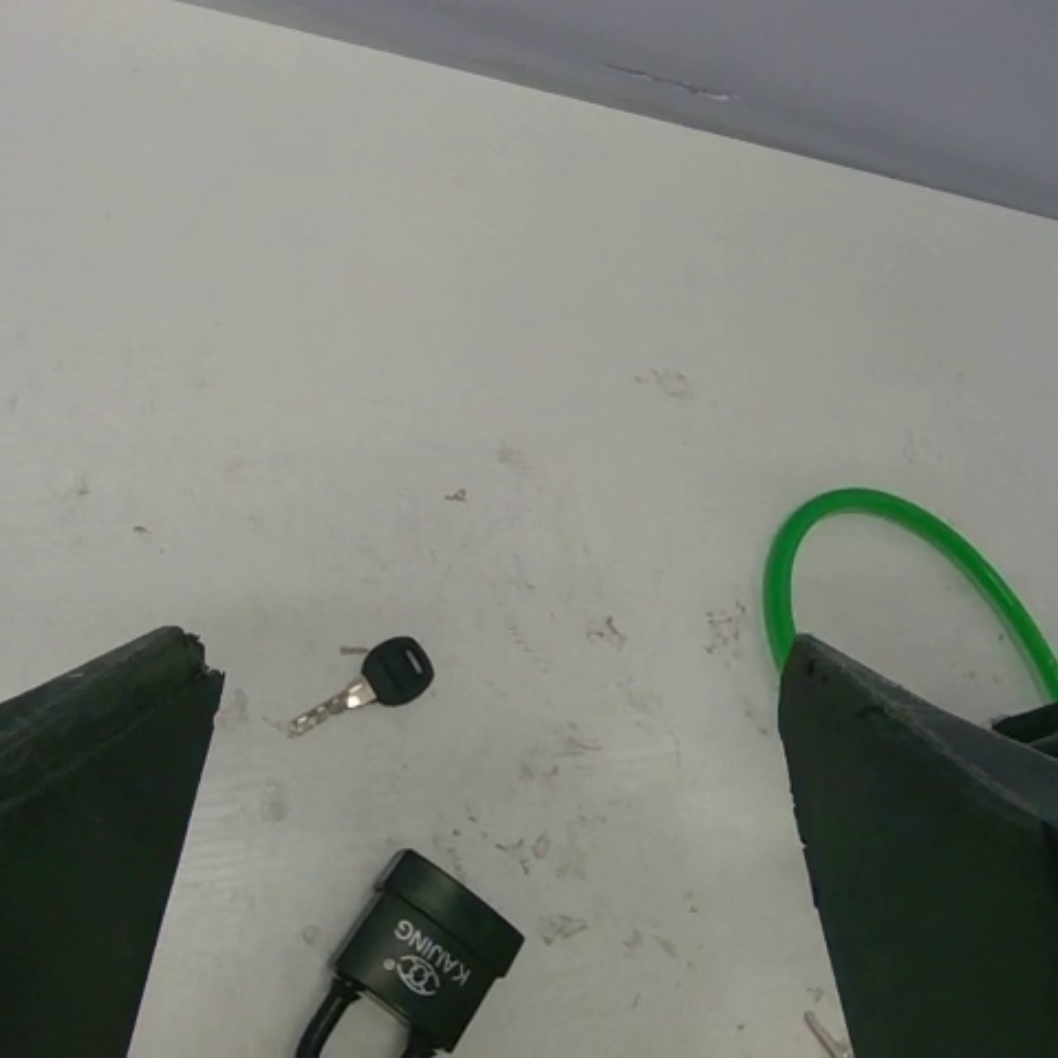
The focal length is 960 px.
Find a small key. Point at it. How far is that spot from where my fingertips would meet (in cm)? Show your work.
Where the fingertips would meet: at (486, 649), depth ~ 14.9 cm
Small key: at (397, 671), depth ~ 39.5 cm
Forward = object depth - fingertip depth = 39.5 - 14.9 = 24.6 cm
Right of the fingertips ~ -4.5 cm
Down from the fingertips ~ 3.7 cm
Distance = sqrt(forward**2 + right**2 + down**2) = sqrt(24.6**2 + (-4.5)**2 + 3.7**2) = 25.3 cm
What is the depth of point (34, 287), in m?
0.399
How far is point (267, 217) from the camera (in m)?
0.463
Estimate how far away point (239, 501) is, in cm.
40.1
